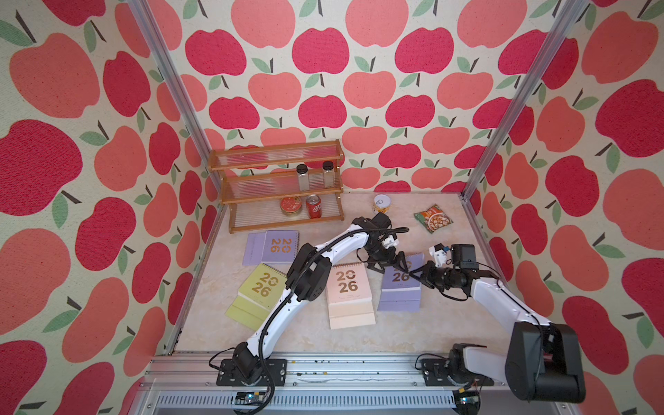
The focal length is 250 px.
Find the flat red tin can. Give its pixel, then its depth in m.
(289, 205), 1.116 m
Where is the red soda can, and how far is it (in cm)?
(314, 202), 104.0 cm
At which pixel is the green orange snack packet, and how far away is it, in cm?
(436, 219), 109.4 cm
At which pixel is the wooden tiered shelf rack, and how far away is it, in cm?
(274, 185), 117.9 cm
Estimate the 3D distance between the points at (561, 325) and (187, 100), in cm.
119.4
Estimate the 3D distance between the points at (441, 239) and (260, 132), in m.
0.866
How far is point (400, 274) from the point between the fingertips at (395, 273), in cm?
2.8
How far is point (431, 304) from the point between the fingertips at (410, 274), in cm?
13.3
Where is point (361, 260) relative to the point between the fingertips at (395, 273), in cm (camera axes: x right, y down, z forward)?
-13.3, -6.0, -7.8
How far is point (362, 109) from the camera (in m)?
0.957
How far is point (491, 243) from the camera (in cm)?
109.5
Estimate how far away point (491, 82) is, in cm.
87.7
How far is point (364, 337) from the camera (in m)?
0.820
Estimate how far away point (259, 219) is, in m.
1.142
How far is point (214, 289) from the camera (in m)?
0.915
